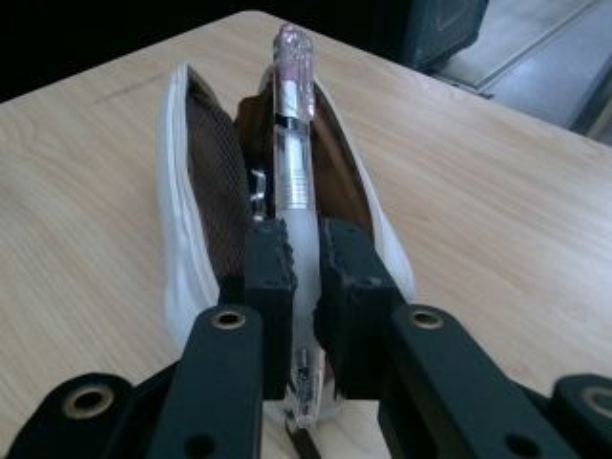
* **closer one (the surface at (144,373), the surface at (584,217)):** The surface at (144,373)
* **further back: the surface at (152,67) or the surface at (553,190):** The surface at (152,67)
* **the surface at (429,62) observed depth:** 165.8 centimeters
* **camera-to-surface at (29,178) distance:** 32.9 centimeters
